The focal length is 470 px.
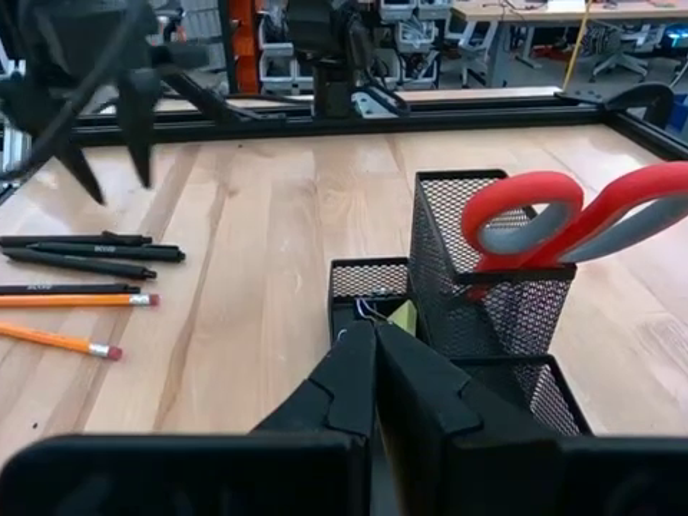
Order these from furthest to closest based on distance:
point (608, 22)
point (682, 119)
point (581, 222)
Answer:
point (682, 119)
point (608, 22)
point (581, 222)

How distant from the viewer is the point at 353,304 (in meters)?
0.317

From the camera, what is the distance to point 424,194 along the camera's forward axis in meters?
0.258

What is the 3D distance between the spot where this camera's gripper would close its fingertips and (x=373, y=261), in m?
0.208

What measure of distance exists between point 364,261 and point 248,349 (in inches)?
3.80

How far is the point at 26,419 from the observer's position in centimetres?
25.1

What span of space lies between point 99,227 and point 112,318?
140 millimetres

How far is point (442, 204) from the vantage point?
0.282 meters

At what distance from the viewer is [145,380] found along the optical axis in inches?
10.80

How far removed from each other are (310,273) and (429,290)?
0.435 ft

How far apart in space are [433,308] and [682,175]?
0.131m

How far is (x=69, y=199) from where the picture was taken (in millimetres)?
466

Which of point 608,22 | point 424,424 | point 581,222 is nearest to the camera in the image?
point 424,424

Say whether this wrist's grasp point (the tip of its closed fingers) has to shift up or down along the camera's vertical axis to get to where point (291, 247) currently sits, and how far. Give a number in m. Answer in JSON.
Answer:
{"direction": "up", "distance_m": 0.028}

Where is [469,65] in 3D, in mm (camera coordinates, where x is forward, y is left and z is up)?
(3315, -888, 1371)

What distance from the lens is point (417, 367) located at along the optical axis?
0.257 ft

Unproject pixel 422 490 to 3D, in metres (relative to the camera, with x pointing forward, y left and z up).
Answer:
(0.069, -0.012, -0.035)

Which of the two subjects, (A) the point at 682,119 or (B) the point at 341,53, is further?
(A) the point at 682,119

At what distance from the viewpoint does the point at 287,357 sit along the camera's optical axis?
0.957ft

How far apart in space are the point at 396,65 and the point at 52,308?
2085mm

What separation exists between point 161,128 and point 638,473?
2.072ft

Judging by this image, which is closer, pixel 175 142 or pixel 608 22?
pixel 175 142

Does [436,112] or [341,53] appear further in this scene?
[436,112]

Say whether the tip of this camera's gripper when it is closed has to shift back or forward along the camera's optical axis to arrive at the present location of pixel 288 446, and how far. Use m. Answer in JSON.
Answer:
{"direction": "back", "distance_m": 0.075}

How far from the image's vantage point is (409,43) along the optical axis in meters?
2.076

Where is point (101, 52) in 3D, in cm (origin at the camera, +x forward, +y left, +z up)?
(26.9, 14.6, 12.3)

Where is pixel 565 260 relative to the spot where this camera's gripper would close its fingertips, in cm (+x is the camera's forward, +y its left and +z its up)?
(7.9, -8.3, 1.8)
